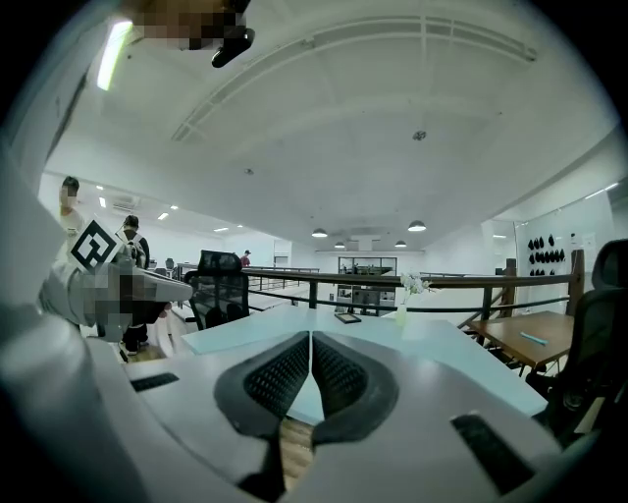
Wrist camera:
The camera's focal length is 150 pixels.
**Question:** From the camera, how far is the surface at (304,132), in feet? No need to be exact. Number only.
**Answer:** 7

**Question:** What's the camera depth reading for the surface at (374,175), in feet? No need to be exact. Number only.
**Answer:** 10

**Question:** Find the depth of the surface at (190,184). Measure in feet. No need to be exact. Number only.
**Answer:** 7

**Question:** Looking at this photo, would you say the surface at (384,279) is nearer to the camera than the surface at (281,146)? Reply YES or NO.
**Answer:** YES.

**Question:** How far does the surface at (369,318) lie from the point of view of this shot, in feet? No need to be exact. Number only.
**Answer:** 3

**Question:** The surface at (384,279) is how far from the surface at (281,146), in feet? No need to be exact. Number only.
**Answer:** 9

